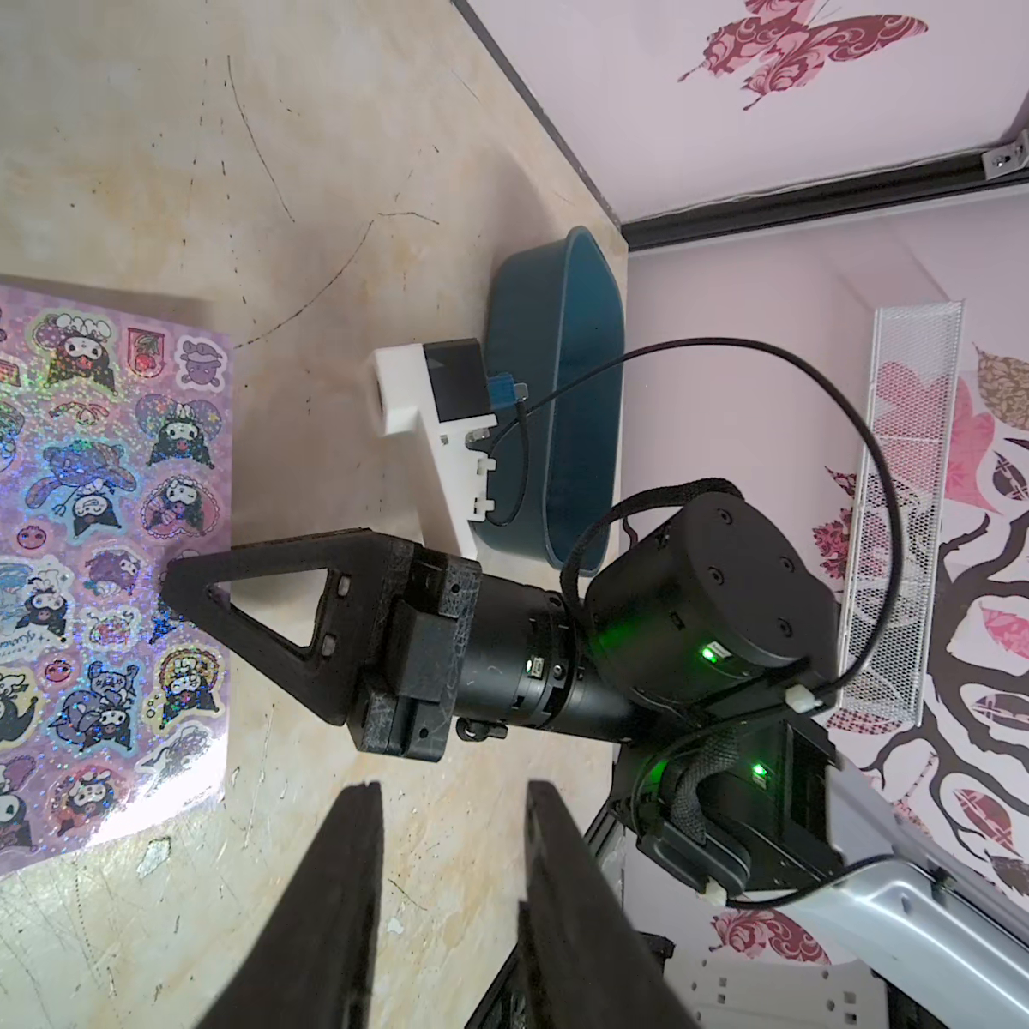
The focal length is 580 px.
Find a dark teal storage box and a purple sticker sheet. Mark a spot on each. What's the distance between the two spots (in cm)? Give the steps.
Dark teal storage box: at (552, 309), depth ~ 39.5 cm
Purple sticker sheet: at (72, 744), depth ~ 19.3 cm
Gap in the image plane ~ 28.2 cm
Depth gap = 39.5 - 19.3 = 20.2 cm
Straight-line distance = sqrt(gap in the image plane**2 + depth gap**2) = sqrt(28.2**2 + 20.2**2) = 34.7 cm
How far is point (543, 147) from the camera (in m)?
0.518
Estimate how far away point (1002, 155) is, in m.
0.623
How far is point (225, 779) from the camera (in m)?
0.250
